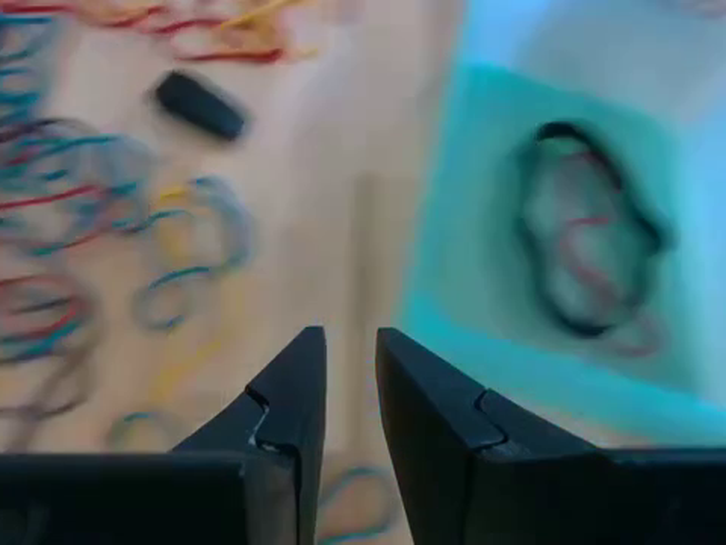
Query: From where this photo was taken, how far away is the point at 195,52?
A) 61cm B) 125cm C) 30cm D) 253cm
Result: C) 30cm
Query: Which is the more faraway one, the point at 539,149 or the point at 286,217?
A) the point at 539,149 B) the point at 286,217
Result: A) the point at 539,149
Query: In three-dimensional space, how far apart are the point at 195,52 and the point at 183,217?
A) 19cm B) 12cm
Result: B) 12cm
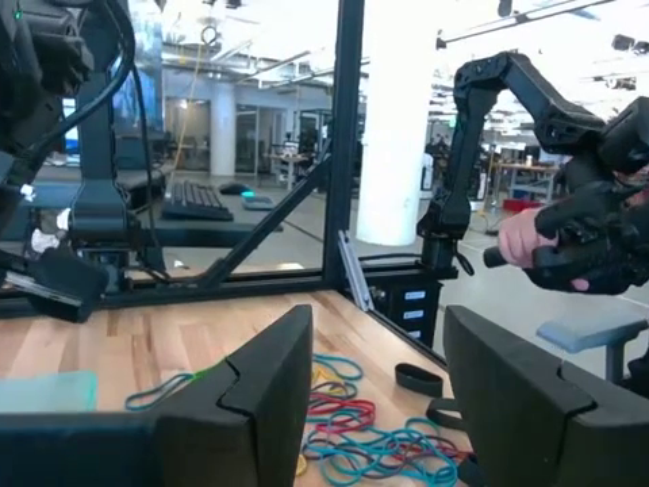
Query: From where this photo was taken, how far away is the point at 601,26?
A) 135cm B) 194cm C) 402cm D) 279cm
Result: C) 402cm
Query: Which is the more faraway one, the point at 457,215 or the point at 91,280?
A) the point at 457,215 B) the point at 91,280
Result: A) the point at 457,215
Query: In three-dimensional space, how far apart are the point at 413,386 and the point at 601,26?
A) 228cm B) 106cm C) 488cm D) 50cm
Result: C) 488cm
